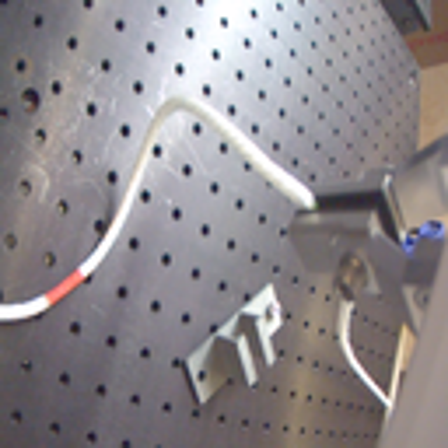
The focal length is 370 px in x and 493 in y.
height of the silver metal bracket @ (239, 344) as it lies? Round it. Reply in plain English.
The silver metal bracket @ (239, 344) rises 3 cm from the table.
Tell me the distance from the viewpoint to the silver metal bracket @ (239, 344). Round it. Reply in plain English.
The distance between the lens and the silver metal bracket @ (239, 344) is 24 cm.
